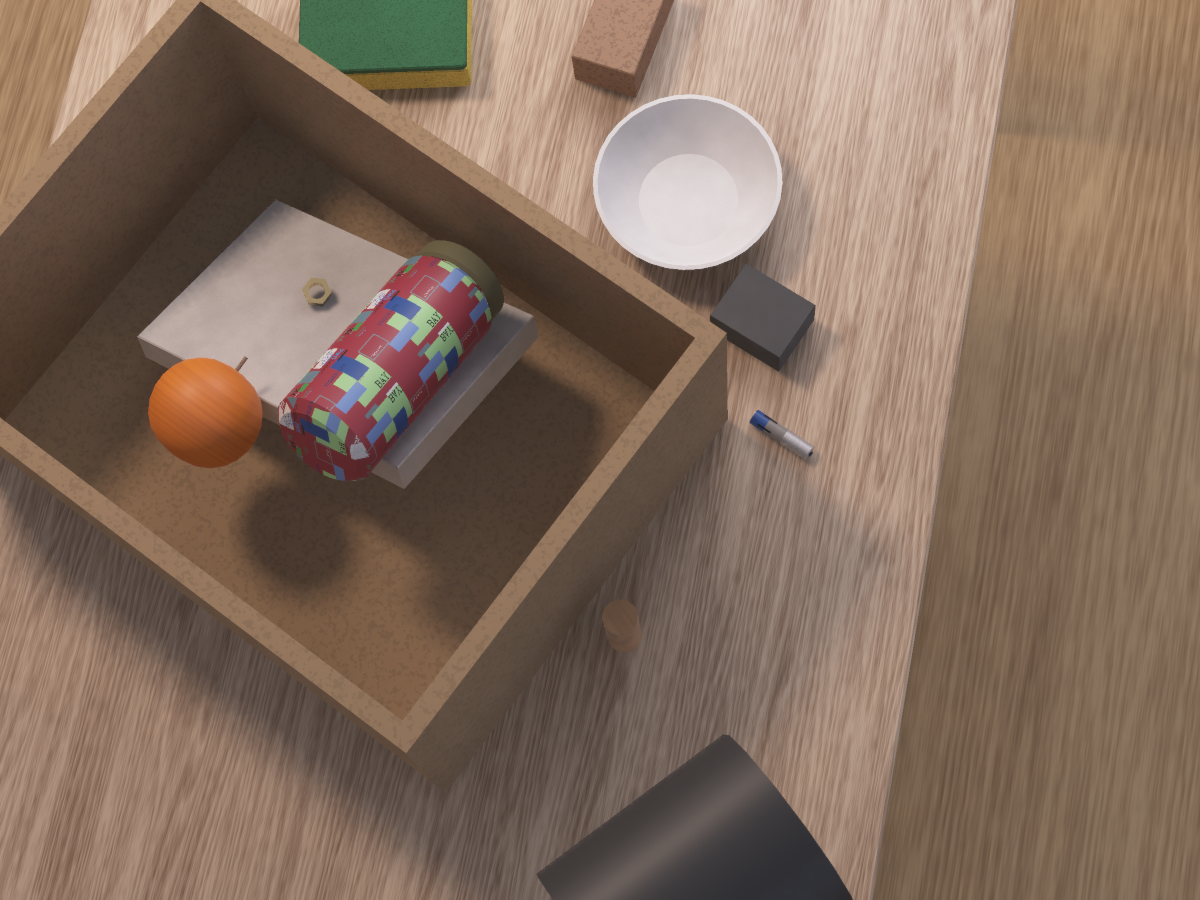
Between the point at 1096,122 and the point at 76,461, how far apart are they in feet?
3.849

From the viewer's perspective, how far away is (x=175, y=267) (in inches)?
57.76

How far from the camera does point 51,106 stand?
7.398 feet

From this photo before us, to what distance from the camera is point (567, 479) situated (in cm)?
140.9

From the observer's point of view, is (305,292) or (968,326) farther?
(968,326)

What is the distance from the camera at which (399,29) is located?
58.02 inches

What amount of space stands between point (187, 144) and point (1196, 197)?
1122mm

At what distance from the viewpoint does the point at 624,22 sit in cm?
146.1

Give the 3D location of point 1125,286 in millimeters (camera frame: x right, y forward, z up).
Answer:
(513, 2130, 160)

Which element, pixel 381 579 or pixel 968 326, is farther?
pixel 968 326

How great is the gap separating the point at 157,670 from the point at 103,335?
231 mm

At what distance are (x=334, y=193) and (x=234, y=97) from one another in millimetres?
92

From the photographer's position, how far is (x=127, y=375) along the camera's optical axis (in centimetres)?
144.7

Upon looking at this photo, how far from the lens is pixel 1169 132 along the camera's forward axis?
217.2 cm

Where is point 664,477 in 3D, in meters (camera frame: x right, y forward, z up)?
(0.040, 1.353, -0.017)

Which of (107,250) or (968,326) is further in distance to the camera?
(968,326)

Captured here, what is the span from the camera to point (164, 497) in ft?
4.666

